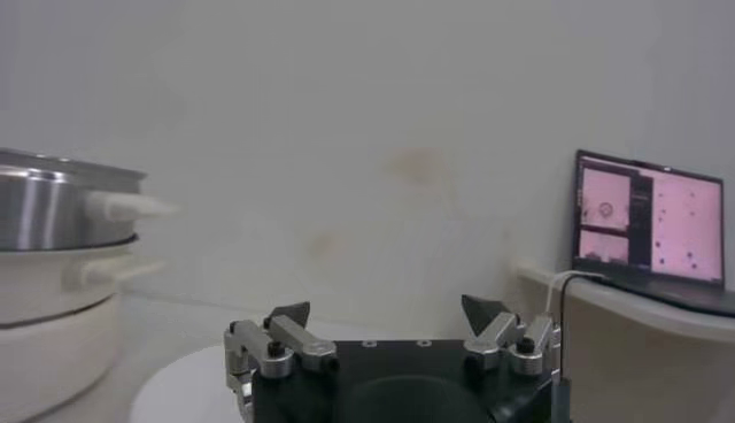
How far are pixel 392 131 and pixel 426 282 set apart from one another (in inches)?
12.18

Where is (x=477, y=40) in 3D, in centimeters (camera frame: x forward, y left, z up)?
(77.9, -22.1, 36.7)

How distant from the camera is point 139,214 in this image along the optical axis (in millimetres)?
344

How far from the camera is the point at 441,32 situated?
76.7 cm

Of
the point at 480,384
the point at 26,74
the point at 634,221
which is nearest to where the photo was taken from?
the point at 480,384

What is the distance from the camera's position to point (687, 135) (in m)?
0.862

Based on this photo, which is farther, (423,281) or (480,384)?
(423,281)

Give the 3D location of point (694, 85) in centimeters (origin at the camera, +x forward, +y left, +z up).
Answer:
(86.3, -74.6, 30.6)

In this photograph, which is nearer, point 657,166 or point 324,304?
point 324,304

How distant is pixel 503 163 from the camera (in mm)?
791

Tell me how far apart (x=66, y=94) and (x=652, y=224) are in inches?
46.52

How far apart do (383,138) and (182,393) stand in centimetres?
54.6

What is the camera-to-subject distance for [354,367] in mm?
149

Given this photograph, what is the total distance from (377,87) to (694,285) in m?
0.759

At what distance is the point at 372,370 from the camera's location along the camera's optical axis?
5.73 inches

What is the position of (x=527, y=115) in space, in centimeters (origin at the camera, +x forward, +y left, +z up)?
(79.8, -33.3, 21.8)

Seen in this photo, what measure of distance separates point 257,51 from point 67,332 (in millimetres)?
569

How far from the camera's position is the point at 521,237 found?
0.797m

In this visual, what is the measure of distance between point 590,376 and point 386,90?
0.608m

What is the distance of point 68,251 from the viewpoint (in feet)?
1.022

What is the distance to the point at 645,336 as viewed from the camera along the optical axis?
0.563 m

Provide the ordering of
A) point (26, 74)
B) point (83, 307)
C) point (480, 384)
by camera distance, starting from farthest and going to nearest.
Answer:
point (26, 74)
point (83, 307)
point (480, 384)

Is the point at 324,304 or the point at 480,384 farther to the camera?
the point at 324,304
